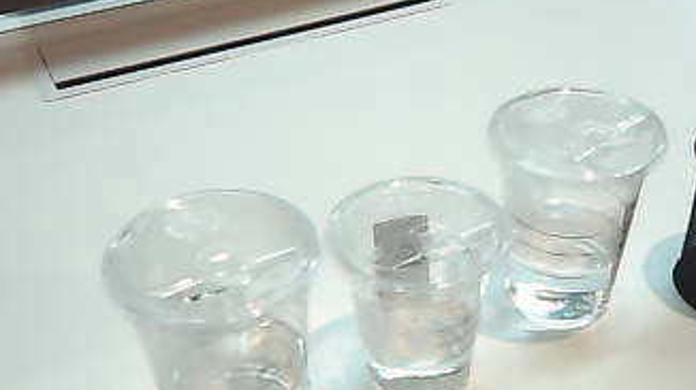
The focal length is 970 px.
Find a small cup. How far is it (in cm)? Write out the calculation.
Location: (415, 241)
Edge pixels: (376, 383), (429, 179)
Size in the image = sqrt((429 - 376)^2 + (383 - 179)^2) = 211 px
True size: about 11.5 cm
Distance = focal length * true size / size in the image = 970 * 11.5 / 211 = 52.9 cm
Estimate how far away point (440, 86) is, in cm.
82.4
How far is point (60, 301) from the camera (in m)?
0.63
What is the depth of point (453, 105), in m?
0.80
